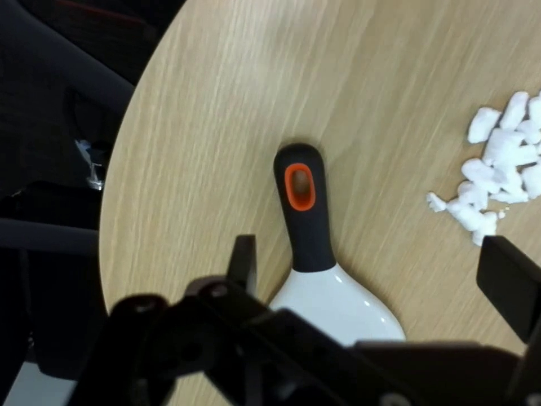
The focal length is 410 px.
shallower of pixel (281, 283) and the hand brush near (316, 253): the hand brush near (316, 253)
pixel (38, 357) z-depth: 894 mm
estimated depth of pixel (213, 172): 331 mm
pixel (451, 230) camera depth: 338 mm
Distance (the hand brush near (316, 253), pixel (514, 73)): 188 mm
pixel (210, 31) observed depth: 278 mm
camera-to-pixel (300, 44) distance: 276 mm
